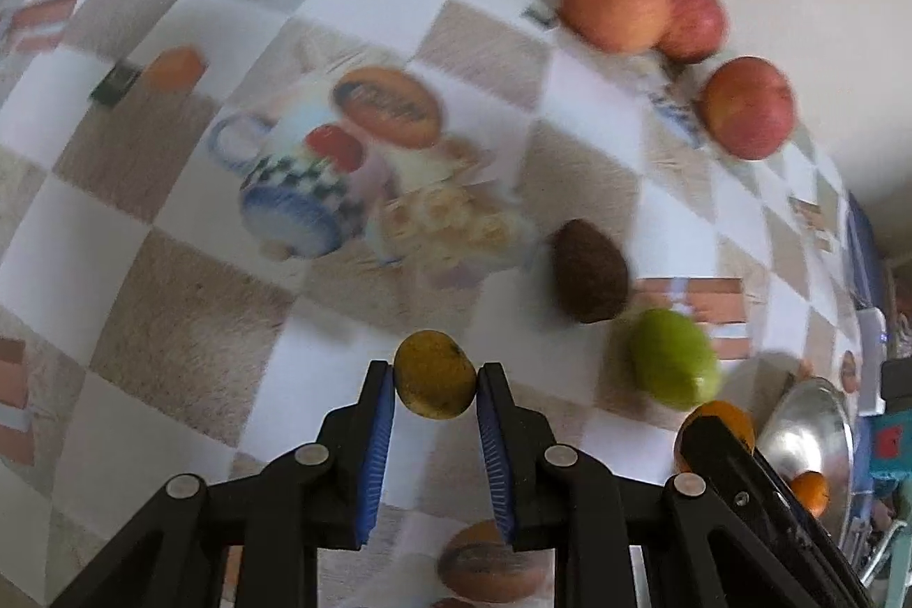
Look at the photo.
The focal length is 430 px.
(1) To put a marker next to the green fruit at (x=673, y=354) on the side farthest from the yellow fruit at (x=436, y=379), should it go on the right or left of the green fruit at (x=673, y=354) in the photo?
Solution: right
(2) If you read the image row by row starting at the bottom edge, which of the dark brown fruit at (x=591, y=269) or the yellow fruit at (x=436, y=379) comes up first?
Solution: the yellow fruit
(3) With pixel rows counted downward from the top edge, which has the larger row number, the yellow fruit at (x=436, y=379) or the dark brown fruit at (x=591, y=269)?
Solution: the yellow fruit
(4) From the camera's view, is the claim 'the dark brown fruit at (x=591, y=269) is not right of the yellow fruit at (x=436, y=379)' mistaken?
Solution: yes
